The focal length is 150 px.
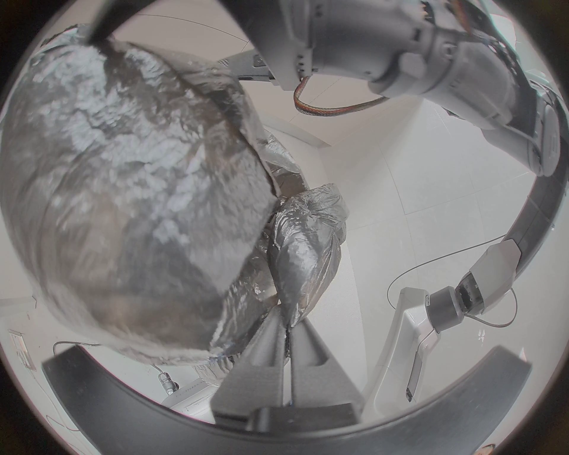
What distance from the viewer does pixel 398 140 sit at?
25.50 inches

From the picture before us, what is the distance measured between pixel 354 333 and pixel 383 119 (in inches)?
51.78

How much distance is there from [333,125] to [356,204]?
0.49 m

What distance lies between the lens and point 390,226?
747 millimetres

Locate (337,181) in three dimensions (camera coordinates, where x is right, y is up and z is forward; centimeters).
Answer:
(34.9, 31.1, 97.1)

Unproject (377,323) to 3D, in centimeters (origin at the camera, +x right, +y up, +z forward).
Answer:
(60.4, -62.0, 80.2)

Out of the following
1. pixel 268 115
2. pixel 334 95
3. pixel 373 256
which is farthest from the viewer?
pixel 373 256

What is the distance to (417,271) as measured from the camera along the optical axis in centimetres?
64.1

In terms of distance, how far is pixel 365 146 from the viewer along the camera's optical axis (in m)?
0.79

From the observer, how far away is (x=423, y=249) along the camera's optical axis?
2.021 feet

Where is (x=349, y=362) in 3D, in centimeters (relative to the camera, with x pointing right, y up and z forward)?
(41.1, -85.1, 72.9)

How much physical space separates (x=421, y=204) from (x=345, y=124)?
1.987 feet

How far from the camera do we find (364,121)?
0.73m

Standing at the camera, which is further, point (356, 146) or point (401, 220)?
point (356, 146)

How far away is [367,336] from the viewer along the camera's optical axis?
0.85 meters

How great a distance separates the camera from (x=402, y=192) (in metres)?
0.68

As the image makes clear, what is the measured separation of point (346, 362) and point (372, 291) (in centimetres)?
47.2

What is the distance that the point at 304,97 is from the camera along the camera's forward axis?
0.54 m

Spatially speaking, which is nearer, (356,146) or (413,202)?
(413,202)

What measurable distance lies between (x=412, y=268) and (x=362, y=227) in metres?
0.37

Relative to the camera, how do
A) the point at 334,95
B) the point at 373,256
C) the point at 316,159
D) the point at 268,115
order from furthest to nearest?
the point at 316,159 → the point at 373,256 → the point at 268,115 → the point at 334,95

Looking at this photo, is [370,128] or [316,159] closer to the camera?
[370,128]

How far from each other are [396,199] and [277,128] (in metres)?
0.77
